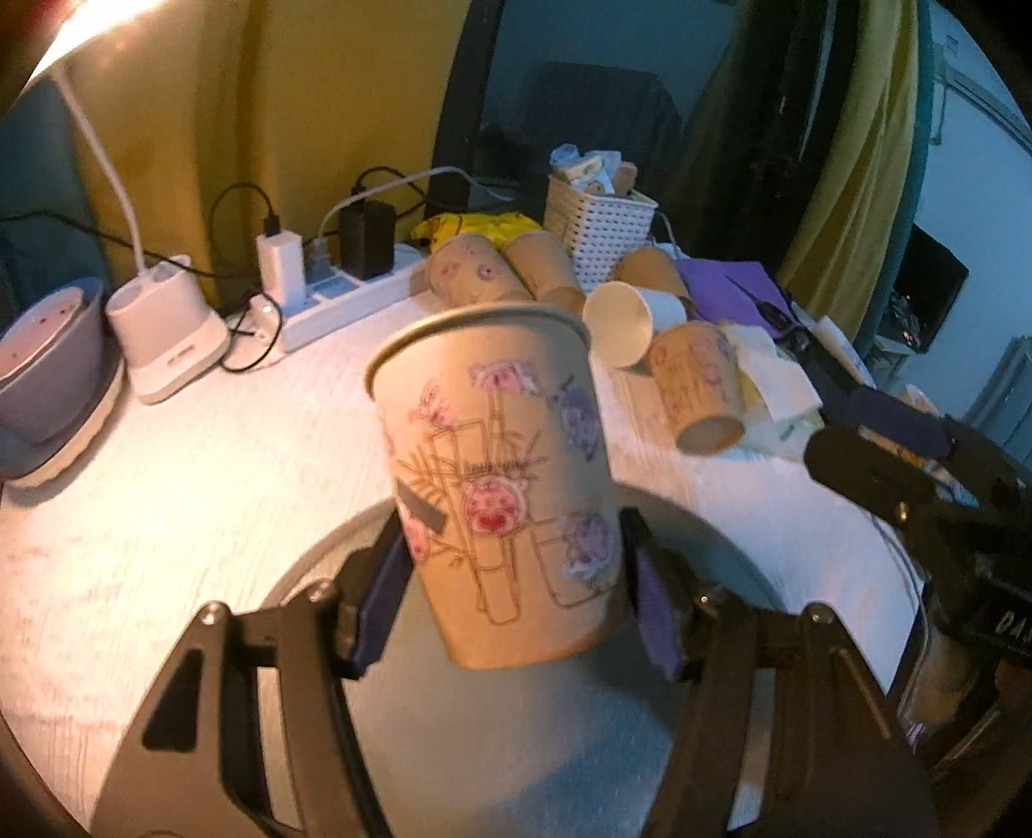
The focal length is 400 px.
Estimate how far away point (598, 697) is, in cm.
14.7
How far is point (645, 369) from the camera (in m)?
0.34
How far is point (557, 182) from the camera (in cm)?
37.8
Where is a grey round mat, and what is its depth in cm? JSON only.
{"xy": [516, 729], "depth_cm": 13.2}
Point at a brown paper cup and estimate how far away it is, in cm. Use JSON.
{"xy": [503, 477], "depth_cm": 8.6}
